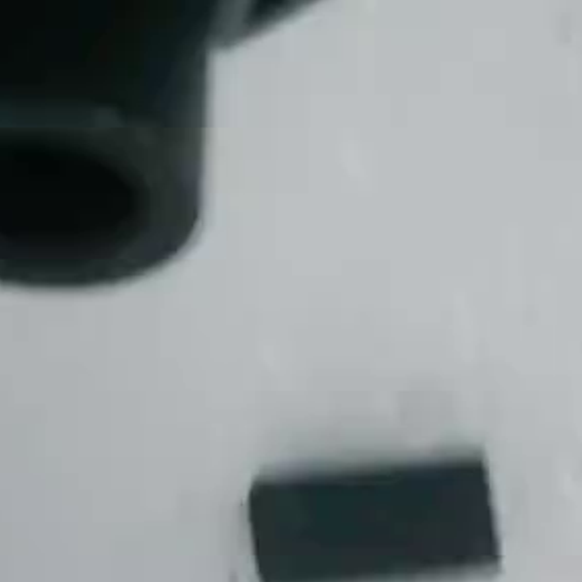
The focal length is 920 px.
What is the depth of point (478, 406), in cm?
26.8
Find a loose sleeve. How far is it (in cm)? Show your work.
Location: (375, 529)
Edges: (249, 537), (492, 510)
Span in the image = √((492 − 249)² + (537 − 510)²) = 244 px
Real span ≈ 6.8 cm
Depth = focal length × real span / span in the image = 920 × 6.8 / 244 = 25.6 cm
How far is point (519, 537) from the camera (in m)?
0.263
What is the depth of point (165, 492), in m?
0.260
